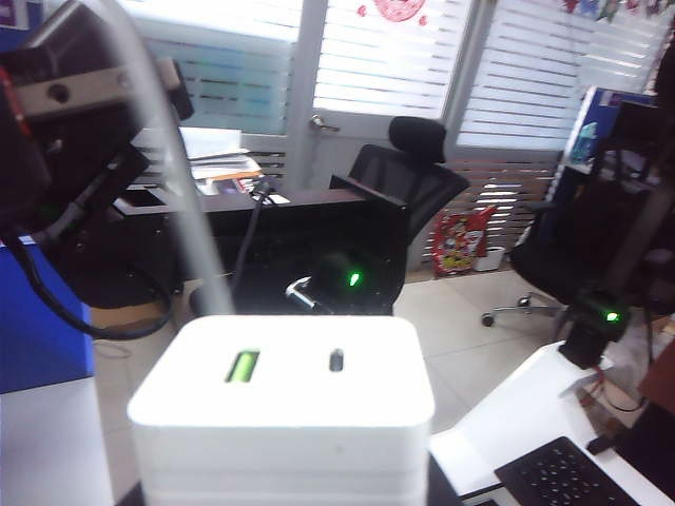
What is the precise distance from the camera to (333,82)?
2.06m

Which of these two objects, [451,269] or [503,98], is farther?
[451,269]

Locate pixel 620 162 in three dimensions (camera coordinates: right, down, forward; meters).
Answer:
(1.264, -0.423, 2.219)

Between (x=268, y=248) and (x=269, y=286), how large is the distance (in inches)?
1.16

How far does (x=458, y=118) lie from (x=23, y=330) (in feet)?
7.19

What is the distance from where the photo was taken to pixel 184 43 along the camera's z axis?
1.77 meters

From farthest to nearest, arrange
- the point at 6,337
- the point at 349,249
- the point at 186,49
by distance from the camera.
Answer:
the point at 186,49
the point at 6,337
the point at 349,249

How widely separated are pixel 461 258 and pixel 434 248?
0.25m

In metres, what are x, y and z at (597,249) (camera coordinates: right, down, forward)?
(1.178, -0.025, 2.259)

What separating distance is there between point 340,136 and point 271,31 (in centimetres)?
53.4

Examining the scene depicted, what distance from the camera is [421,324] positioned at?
2.40m

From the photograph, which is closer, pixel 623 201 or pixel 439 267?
pixel 623 201

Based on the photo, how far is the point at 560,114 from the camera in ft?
9.16

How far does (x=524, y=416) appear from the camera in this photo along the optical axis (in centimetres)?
78.3

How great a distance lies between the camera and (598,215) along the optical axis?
7.452 ft

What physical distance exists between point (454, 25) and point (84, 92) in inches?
92.64

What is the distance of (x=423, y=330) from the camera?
2348 millimetres

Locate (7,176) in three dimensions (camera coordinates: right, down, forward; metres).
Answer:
(-0.096, -0.022, 0.137)

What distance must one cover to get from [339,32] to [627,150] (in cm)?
140.5

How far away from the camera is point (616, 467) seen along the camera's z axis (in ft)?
2.32

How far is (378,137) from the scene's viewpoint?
7.513 ft

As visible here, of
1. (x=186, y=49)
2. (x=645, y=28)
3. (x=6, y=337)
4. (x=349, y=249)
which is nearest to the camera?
(x=349, y=249)
